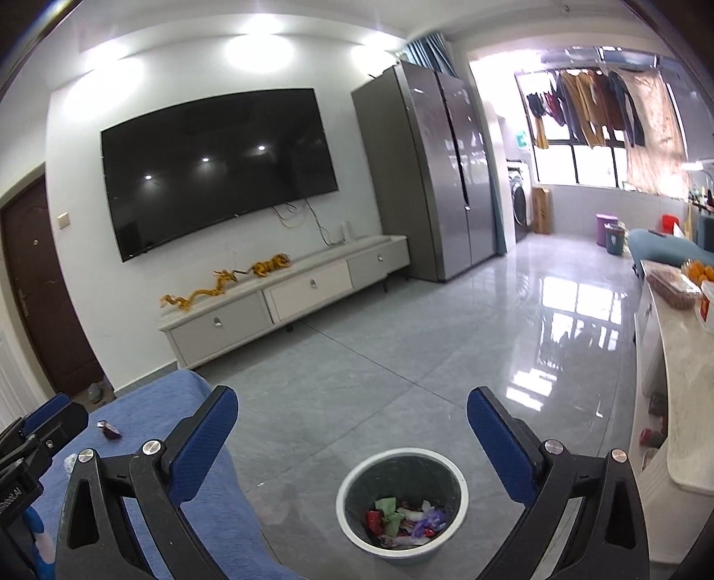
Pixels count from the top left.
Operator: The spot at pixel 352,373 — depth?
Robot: approximately 126.9 centimetres
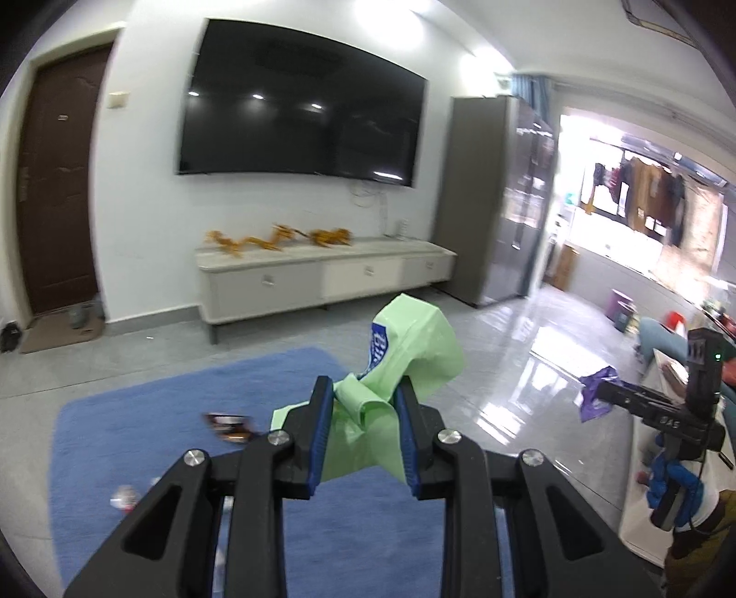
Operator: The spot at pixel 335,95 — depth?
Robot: approximately 126.0 centimetres
